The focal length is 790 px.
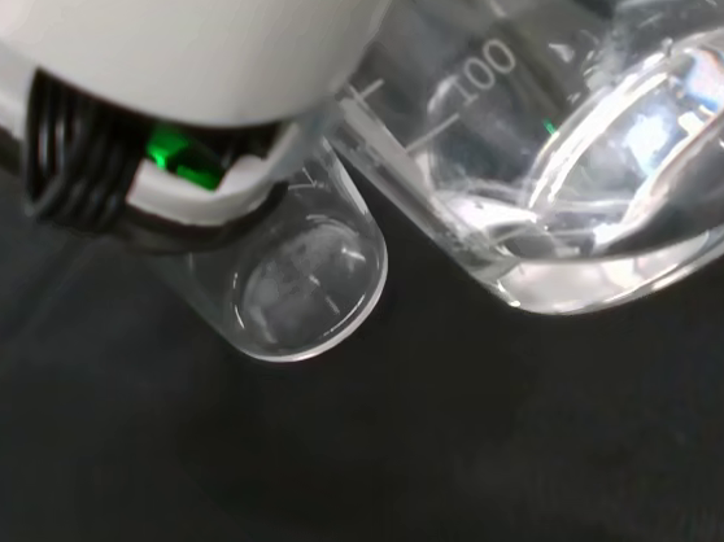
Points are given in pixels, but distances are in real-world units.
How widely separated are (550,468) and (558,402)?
1.9 cm

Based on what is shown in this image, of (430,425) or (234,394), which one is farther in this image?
(234,394)

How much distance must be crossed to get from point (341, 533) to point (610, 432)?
0.077 meters

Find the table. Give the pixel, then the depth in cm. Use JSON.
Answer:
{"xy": [305, 454], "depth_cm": 23.8}

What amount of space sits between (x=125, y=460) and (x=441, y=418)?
0.108 metres

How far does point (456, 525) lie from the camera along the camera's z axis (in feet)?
0.685

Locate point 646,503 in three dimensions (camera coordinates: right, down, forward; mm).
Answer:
(69, 57, 195)

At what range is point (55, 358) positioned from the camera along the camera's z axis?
303mm

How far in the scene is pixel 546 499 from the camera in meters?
0.204

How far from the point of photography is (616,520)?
7.70 inches

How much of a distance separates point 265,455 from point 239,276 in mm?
75

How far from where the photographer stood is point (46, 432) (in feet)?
0.925

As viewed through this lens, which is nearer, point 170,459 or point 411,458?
point 411,458

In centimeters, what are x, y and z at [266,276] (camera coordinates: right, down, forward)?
(-3.5, 0.2, 28.7)

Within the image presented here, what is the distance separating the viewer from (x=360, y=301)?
0.264 metres

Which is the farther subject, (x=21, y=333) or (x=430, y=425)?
(x=21, y=333)

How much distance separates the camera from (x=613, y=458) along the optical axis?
20.5 centimetres

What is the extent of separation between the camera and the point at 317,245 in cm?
28.6

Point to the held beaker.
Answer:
(540, 135)
